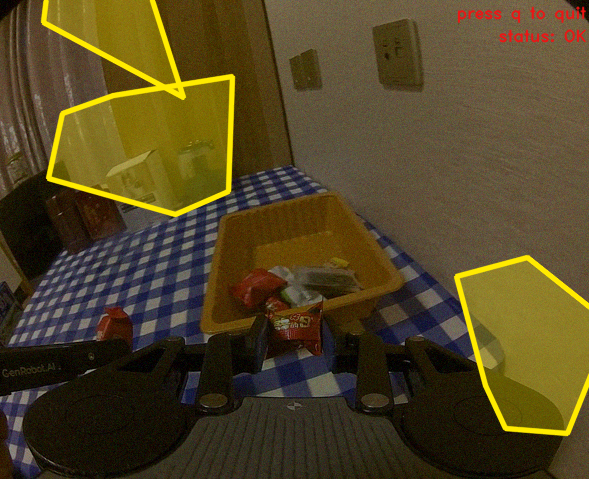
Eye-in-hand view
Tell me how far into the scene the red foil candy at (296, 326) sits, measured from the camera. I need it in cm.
About 13.3 cm.
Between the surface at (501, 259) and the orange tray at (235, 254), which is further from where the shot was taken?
The orange tray at (235, 254).
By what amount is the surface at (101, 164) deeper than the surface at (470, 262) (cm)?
About 108.0 cm.
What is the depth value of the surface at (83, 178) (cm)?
About 134.9 cm.
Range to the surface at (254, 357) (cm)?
About 9.0 cm.
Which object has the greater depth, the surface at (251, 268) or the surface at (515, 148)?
The surface at (251, 268).
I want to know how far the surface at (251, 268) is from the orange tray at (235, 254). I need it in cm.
About 3.6 cm.
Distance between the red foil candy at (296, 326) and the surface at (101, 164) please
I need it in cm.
About 181.7 cm.
